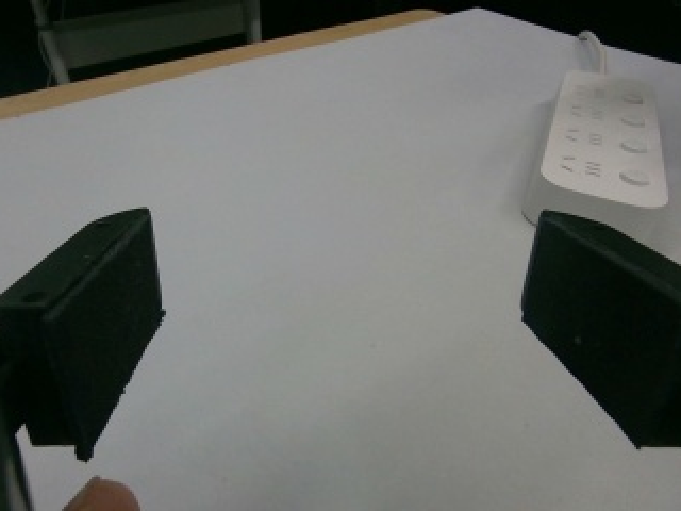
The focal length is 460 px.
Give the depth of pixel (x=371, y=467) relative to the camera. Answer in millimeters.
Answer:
176
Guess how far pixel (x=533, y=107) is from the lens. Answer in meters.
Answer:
0.434
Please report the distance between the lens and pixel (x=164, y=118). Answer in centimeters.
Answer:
39.0
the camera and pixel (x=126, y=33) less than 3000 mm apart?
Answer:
Yes.
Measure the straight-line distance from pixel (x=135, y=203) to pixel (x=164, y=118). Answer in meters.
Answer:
0.129
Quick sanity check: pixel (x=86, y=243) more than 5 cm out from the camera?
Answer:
Yes.
